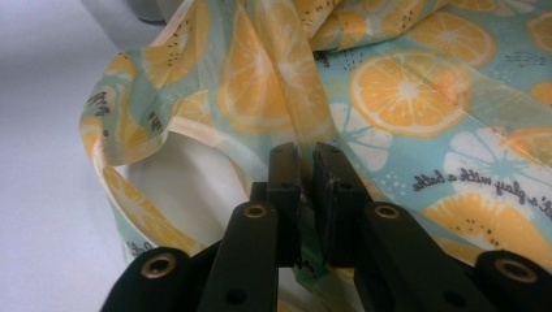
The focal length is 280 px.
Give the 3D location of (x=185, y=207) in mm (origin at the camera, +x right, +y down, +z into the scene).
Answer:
(-36, 21, 112)

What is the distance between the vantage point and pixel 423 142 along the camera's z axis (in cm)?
11.8

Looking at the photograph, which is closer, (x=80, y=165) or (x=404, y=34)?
(x=80, y=165)

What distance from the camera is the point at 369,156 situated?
11.7 cm

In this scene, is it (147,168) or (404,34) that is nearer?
(147,168)

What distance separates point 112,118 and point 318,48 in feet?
0.322

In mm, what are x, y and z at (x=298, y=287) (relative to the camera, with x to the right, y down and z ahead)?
(7, 37, 79)

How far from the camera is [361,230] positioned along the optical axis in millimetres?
68

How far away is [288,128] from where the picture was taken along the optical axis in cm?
9.8

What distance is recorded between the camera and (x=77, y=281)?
9.9 centimetres

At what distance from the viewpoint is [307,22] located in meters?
0.125

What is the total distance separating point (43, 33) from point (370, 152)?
212 millimetres

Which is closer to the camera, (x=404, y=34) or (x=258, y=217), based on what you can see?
(x=258, y=217)

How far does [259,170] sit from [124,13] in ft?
0.538

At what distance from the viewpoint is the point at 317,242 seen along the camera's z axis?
82 millimetres

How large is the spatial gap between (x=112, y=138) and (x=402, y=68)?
0.130 meters

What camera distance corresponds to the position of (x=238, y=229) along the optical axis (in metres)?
0.063
